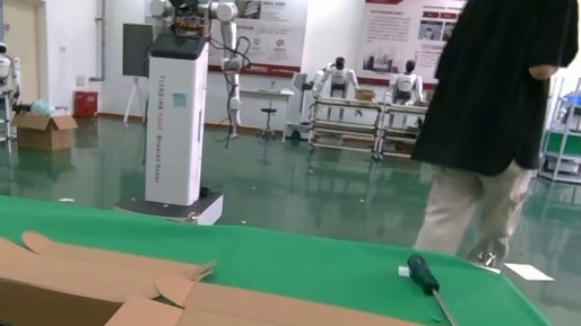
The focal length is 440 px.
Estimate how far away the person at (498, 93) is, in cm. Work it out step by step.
Physical span ≈ 39.3 cm
Opposite edges: (435, 72), (545, 110)
Span in the image = √((545 − 435)² + (110 − 72)²) = 116 px
Distance from the camera = focal length × physical span / span in the image = 440 × 39.3 / 116 = 149.1 cm
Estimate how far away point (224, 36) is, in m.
2.603
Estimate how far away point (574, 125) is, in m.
5.167
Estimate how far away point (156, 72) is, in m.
2.425
